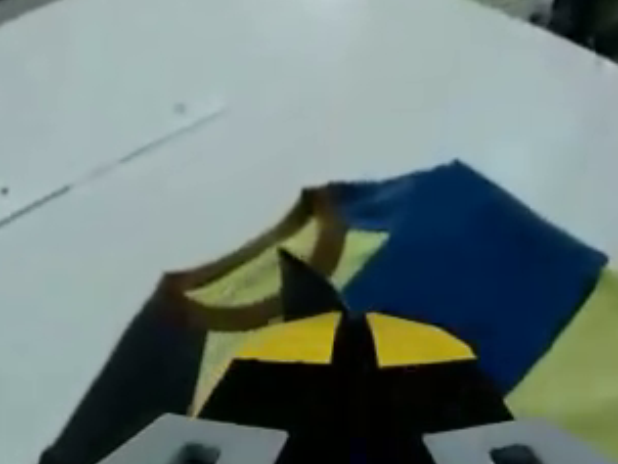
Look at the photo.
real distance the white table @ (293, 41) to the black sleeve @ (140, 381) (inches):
17
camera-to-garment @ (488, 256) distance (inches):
11
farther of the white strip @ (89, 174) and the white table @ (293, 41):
white table
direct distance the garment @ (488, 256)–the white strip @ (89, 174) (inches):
13
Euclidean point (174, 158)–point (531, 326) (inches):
12
